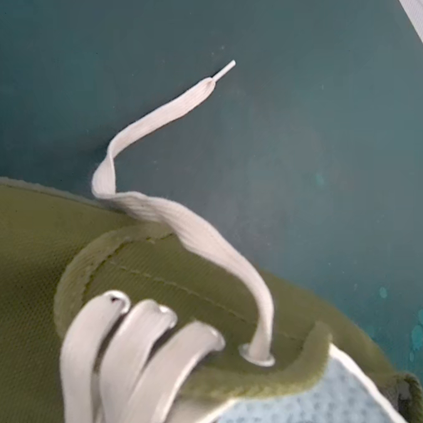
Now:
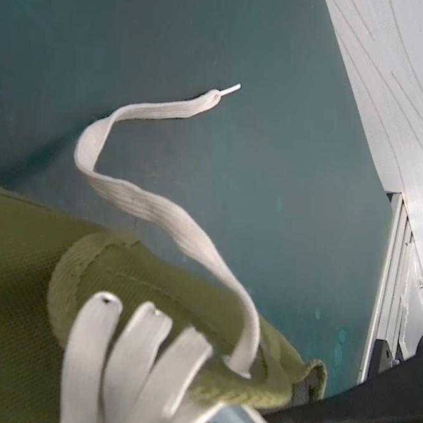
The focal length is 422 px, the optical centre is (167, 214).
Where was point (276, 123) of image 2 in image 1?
[309, 96]
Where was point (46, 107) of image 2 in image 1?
[39, 116]
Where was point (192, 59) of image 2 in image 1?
[194, 48]
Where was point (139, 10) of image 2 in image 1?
[130, 14]
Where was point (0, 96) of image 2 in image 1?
out of view
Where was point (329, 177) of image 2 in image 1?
[392, 143]
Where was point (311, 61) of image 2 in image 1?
[357, 22]
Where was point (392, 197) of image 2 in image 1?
out of view
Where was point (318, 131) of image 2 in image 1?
[372, 96]
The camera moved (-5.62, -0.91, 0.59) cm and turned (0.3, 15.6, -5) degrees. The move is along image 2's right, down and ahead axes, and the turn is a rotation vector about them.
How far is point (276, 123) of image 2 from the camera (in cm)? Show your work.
In image 1: (309, 96)
Lens distortion: small, but non-square pixels can throw off triangulation
Depth ≈ 30.7 cm
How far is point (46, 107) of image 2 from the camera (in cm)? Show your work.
In image 1: (39, 116)
Lens distortion: small, but non-square pixels can throw off triangulation
Depth ≈ 16.2 cm
